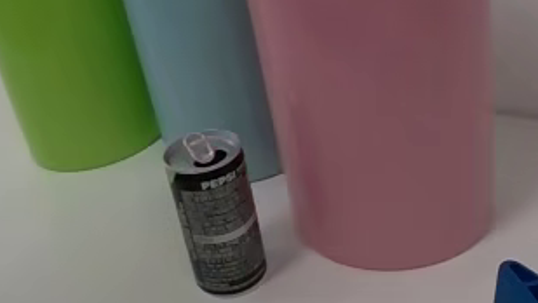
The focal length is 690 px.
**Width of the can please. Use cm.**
5.0

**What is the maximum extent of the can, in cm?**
11.3

